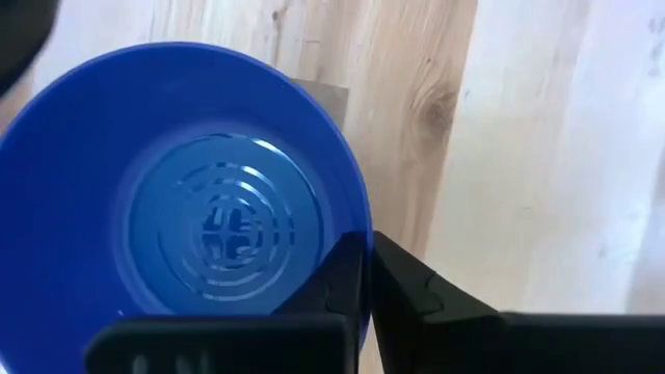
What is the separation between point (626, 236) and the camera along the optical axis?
13.9 centimetres

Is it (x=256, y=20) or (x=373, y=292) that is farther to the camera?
(x=256, y=20)

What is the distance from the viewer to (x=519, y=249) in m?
0.140

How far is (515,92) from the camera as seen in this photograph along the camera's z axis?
0.137 meters

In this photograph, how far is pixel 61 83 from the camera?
3.84 inches

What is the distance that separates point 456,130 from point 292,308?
10.7 cm

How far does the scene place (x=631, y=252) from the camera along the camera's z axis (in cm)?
13.9

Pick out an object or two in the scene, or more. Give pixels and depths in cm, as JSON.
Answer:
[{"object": "glossy blue mini bowl", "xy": [197, 197], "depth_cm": 13.0}]

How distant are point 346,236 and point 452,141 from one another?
0.067 m

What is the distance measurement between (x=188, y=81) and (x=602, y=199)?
0.166 m

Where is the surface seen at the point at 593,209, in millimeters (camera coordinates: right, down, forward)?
(108, 8, 139)

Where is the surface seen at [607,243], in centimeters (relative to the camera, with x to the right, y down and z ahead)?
(11.4, 2.2, 13.9)

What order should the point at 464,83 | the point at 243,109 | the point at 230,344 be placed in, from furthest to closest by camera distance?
the point at 464,83
the point at 243,109
the point at 230,344

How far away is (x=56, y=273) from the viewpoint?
11.1cm

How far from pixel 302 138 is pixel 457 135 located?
0.215 ft

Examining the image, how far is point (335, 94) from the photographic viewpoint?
0.454ft

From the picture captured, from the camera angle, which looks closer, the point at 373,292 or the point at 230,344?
the point at 230,344

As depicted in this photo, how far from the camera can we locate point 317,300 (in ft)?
0.207
